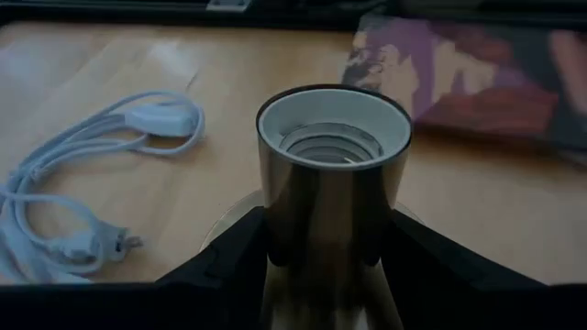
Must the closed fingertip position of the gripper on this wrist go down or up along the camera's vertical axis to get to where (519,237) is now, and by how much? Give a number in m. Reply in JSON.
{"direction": "down", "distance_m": 0.023}

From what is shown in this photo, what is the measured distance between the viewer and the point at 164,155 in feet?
0.750

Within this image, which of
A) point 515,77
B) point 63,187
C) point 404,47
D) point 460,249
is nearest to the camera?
point 460,249

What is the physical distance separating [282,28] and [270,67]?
8.4cm

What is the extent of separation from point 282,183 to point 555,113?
0.243m

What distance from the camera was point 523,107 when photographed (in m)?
0.219

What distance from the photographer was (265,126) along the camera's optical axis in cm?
7.5

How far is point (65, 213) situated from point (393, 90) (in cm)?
25.2

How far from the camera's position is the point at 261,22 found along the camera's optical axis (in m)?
0.354

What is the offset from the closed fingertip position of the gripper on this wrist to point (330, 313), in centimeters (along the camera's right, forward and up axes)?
(0.0, -2.1, -2.5)

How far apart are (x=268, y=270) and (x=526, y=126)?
0.214 meters

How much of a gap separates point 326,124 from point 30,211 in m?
0.224

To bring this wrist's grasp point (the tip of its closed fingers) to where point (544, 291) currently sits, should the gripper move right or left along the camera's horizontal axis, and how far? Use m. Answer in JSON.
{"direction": "right", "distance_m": 0.025}

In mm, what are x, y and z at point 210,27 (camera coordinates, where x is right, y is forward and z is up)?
(-106, 369, 176)

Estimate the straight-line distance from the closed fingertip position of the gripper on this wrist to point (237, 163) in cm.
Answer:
12.6

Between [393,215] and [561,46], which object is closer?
[393,215]

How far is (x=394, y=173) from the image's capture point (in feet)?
0.231

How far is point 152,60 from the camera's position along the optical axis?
12.68 inches

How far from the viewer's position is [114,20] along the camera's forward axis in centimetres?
38.1

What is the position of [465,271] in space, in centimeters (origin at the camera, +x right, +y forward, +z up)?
(3.5, 6.1, -2.2)

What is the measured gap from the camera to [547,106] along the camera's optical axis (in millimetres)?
218

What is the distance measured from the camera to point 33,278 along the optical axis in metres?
0.167

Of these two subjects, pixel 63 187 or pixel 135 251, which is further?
pixel 63 187

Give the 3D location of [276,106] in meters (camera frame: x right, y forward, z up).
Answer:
(-0.005, 0.079, 0.016)

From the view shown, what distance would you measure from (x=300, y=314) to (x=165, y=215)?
13.5 cm

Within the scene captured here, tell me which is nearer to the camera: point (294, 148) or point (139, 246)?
point (294, 148)

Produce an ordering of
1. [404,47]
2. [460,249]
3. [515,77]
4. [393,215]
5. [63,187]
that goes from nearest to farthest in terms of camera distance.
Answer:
[460,249] < [393,215] < [63,187] < [515,77] < [404,47]
